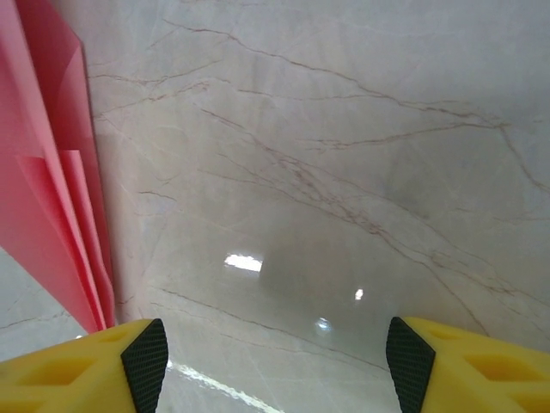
Prompt: How far is pixel 302,253 from where the picture was taken (cm)? Format: JSON
Response: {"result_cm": 10.3}

Prompt: Which sits closer to the camera, pixel 44,93 or pixel 415,233, in this frame? Format: JSON
Response: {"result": "pixel 415,233"}

Prompt: Depth reading at pixel 312,248 (cm)? Format: JSON
Response: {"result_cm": 10.1}

Prompt: Give me the depth of pixel 33,292. Answer in cm. Format: JSON
Response: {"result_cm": 18.0}

Prompt: Say how far pixel 302,253 is from pixel 493,334. Answer in cm. Format: JSON
Response: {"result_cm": 5.3}

Prompt: How far does pixel 317,107 lie from the point of view of this shot (cm)? Format: JSON
Response: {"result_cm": 9.4}

Prompt: How far into the scene is pixel 493,334, counting from the camera (cm)? Format: JSON
Response: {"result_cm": 8.2}

